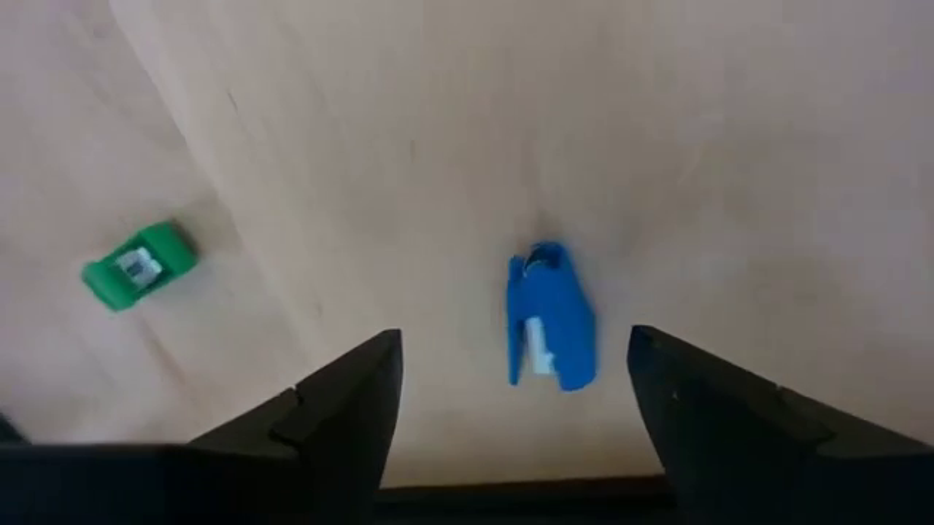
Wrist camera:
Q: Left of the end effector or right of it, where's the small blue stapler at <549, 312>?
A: Right for the small blue stapler at <549, 312>.
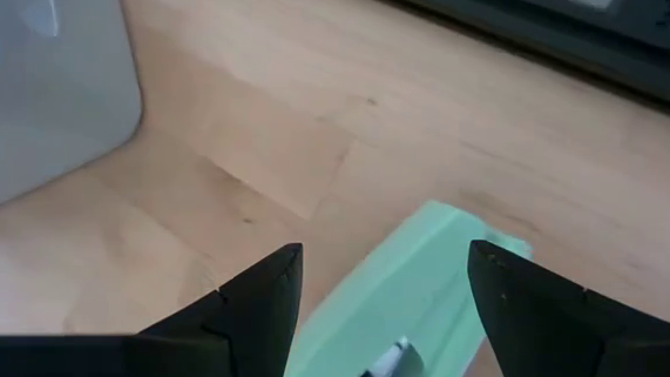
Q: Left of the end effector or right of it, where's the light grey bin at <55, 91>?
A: Left for the light grey bin at <55, 91>.
